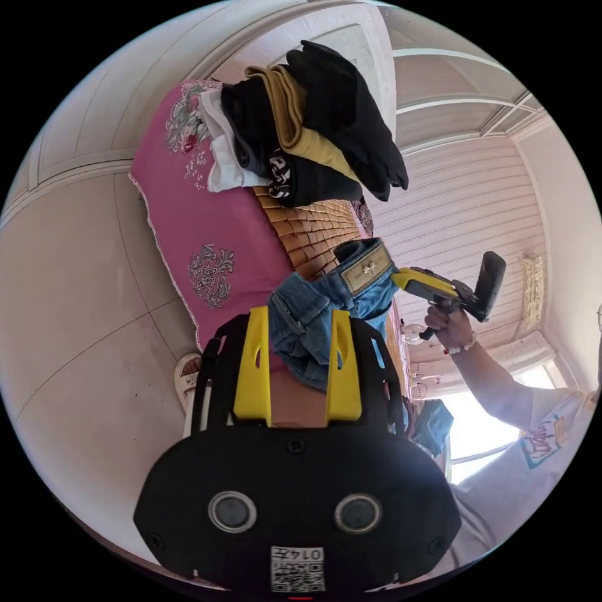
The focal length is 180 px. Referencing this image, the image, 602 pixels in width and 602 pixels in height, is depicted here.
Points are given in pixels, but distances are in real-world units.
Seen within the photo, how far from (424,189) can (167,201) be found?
8.467ft

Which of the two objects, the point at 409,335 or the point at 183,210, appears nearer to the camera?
the point at 183,210

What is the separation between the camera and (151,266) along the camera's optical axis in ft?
1.747

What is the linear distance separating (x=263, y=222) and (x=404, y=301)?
8.620 ft

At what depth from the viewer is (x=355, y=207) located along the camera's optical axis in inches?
47.09

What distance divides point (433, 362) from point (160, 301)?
342.8 cm

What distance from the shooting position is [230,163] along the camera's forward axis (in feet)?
0.644

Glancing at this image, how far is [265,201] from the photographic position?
0.258 m

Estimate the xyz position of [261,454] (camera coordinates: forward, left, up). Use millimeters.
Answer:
(42, 13, -46)

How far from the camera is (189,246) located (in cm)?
34.0

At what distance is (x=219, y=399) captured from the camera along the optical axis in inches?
2.46

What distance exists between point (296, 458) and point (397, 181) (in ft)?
1.472

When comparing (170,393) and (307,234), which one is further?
(170,393)

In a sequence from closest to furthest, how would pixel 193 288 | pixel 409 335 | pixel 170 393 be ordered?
pixel 193 288
pixel 170 393
pixel 409 335

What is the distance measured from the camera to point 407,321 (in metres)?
2.461

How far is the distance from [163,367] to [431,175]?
2.989 metres

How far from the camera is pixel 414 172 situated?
155.4 centimetres

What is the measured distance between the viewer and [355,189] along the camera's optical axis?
1.196 ft

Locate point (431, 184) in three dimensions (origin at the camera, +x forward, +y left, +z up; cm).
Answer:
(153.3, -161.6, 153.7)

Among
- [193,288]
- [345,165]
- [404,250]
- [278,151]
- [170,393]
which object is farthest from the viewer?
[404,250]

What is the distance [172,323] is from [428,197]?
2763mm

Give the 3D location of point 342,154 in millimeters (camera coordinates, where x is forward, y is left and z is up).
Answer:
(229, -67, 259)

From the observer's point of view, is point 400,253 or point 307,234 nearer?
point 307,234
